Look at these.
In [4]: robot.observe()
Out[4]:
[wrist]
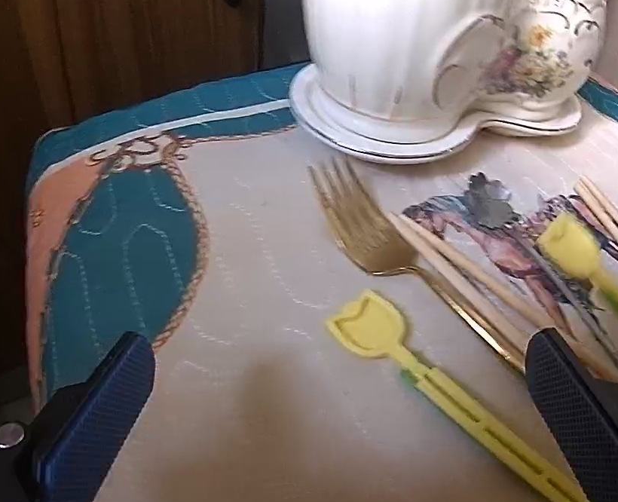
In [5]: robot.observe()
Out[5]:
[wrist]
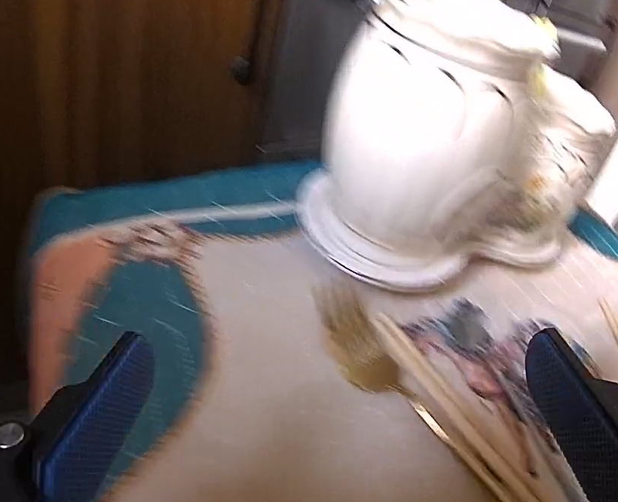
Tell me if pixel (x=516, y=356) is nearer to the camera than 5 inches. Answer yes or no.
No
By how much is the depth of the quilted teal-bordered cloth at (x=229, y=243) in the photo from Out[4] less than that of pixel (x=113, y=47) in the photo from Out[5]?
5.1 inches
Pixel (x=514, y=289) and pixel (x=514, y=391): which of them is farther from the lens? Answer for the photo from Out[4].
Pixel (x=514, y=289)
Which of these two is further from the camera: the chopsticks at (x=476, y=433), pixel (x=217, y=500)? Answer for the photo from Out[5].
The chopsticks at (x=476, y=433)
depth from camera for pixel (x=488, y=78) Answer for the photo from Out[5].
~6.4 inches
